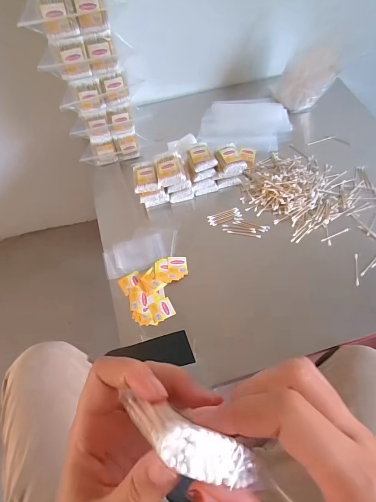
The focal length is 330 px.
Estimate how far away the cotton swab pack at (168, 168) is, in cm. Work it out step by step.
Endpoints: (165, 153), (173, 185)
Real span ≈ 7.5 cm
Apparent span = sqrt((173 - 165)^2 + (185 - 153)^2) = 33 px
Depth = focal length * real span / apparent span = 330 * 7.5 / 33 = 75.0 cm
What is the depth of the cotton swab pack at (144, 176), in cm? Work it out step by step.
Endpoints: (141, 163), (147, 192)
Real span ≈ 6.9 cm
Apparent span = sqrt((147 - 141)^2 + (192 - 163)^2) = 30 px
Depth = focal length * real span / apparent span = 330 * 6.9 / 30 = 75.9 cm
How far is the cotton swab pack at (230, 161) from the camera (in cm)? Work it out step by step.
Endpoints: (227, 145), (234, 176)
Real span ≈ 7.4 cm
Apparent span = sqrt((234 - 227)^2 + (176 - 145)^2) = 32 px
Depth = focal length * real span / apparent span = 330 * 7.4 / 32 = 76.3 cm
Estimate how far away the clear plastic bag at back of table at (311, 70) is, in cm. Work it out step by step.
Endpoints: (339, 37), (282, 105)
Real span ≈ 23.4 cm
Apparent span = sqrt((339 - 282)^2 + (105 - 37)^2) = 89 px
Depth = focal length * real span / apparent span = 330 * 23.4 / 89 = 86.8 cm
